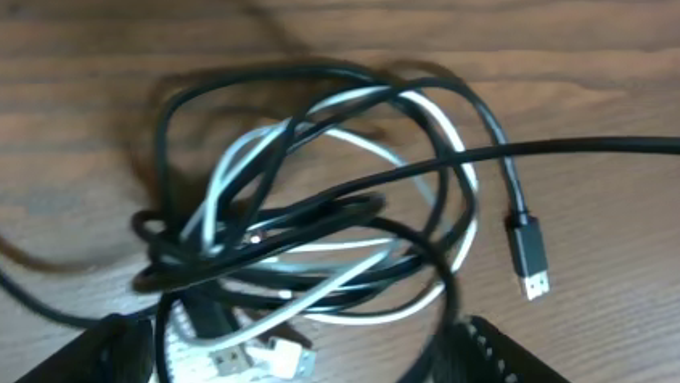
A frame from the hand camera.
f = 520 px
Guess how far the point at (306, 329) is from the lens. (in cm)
23.0 cm
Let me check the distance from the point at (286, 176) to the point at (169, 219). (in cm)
5.1 cm
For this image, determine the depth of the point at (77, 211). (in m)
0.188 m
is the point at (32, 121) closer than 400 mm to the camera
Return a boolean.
true
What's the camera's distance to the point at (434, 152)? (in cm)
24.3 cm
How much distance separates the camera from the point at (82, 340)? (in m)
0.079 m
